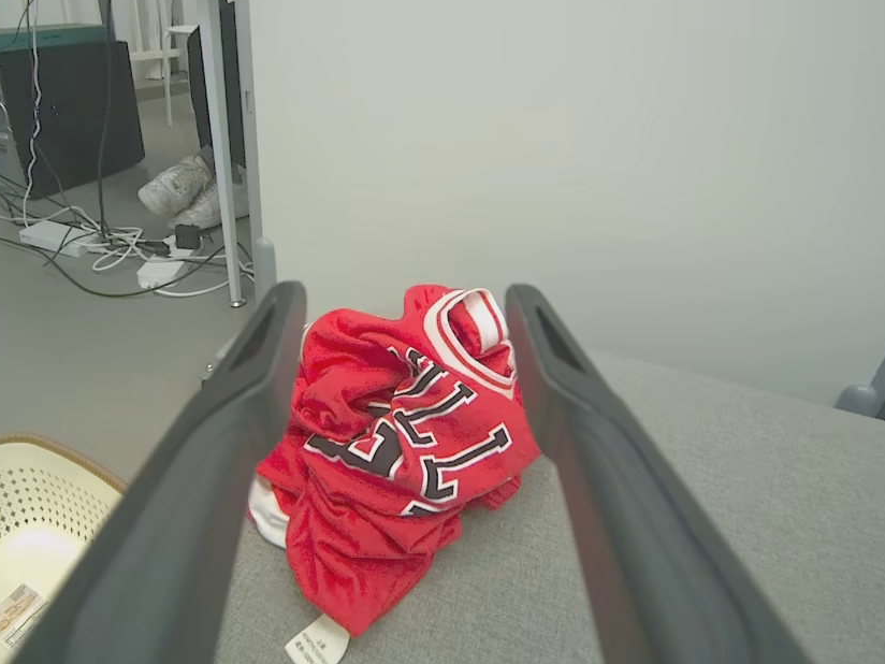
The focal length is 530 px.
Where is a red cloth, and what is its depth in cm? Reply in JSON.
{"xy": [407, 443], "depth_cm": 29.1}
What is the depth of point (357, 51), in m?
0.80
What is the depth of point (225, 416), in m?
0.08
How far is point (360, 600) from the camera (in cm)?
26.8
